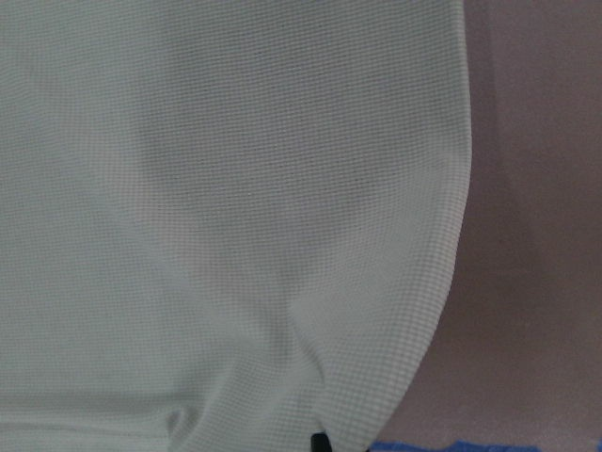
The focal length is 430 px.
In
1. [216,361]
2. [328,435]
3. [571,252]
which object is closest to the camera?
[328,435]

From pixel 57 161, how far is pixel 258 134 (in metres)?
0.11

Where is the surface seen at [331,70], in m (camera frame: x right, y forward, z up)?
(0.013, 0.194, 0.069)

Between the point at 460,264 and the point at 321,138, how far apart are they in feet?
0.28

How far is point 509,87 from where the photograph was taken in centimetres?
18.7

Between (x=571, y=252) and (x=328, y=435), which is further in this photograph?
(x=571, y=252)

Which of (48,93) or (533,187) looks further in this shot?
(48,93)

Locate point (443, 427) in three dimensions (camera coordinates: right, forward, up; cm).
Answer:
(6.5, 20.1, -9.4)

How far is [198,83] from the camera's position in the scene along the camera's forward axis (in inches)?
8.10

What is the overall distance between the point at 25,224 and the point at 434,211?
207 mm

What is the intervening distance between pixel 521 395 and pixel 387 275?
8.8cm

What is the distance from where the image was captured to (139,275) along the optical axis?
21.7 cm

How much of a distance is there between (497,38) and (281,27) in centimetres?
9.4

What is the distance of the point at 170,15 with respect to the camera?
0.21m

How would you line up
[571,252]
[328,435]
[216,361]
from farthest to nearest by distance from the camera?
[216,361], [571,252], [328,435]

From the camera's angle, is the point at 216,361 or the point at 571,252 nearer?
the point at 571,252

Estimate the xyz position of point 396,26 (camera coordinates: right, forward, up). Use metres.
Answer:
(0.041, 0.188, 0.085)

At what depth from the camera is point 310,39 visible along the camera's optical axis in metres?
0.20

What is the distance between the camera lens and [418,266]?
6.50 inches

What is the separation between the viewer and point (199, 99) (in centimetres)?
20.6

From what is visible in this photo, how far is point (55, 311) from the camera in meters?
0.23

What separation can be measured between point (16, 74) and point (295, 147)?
0.15m

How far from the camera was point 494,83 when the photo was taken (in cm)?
18.8
